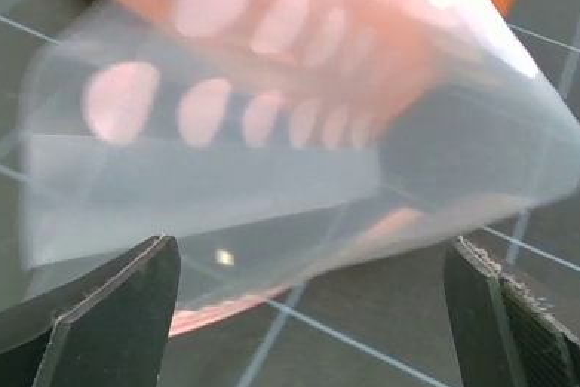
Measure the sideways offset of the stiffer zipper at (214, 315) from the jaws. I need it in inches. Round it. left: 2 inches
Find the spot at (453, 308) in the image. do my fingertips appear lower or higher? higher
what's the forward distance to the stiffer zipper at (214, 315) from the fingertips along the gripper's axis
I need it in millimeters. 65 millimeters
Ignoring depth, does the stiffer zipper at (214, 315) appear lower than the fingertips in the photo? yes
